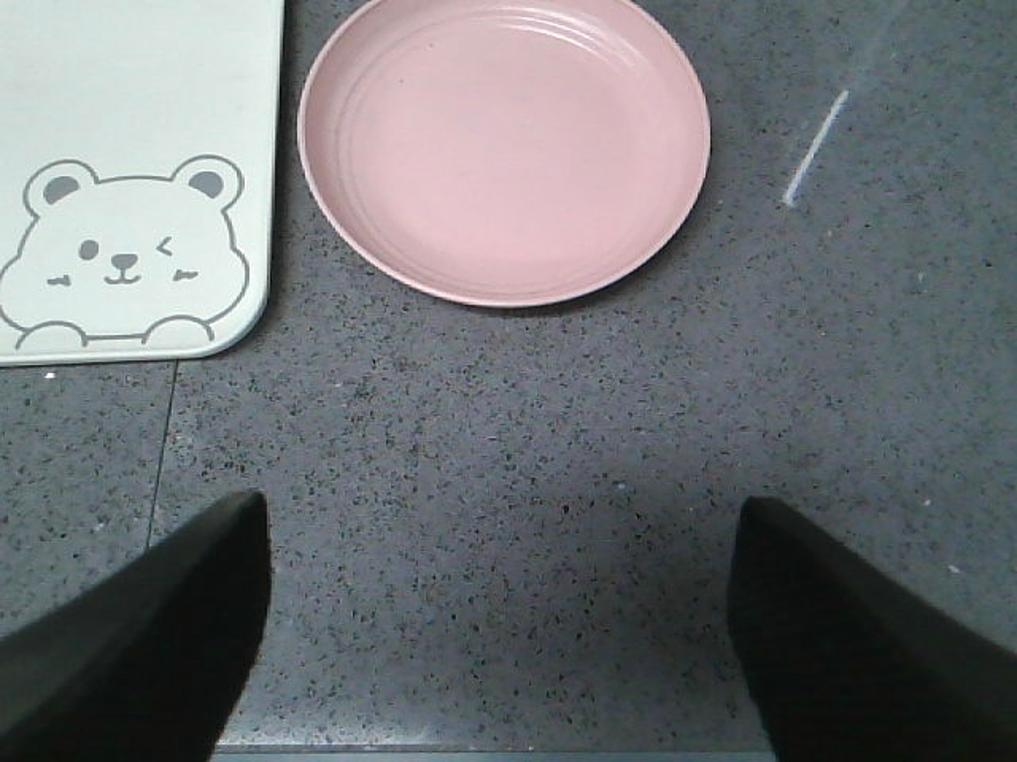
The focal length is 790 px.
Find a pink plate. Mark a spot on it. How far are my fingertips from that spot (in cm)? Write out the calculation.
Where the fingertips would meet: pixel (510, 553), depth ≈ 12.0 cm
Pink plate: pixel (506, 151), depth ≈ 40.0 cm
Forward = object depth - fingertip depth = 40.0 - 12.0 = 28.0 cm
Right of the fingertips ≈ -0.2 cm
Down from the fingertips ≈ -13.4 cm
Distance = sqrt(forward^2 + right^2 + down^2) = sqrt(28.0^2 + (-0.2)^2 + (-13.4)^2) = 31.0 cm
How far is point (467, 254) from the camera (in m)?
0.377
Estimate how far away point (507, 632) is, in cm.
32.4
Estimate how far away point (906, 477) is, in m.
0.352
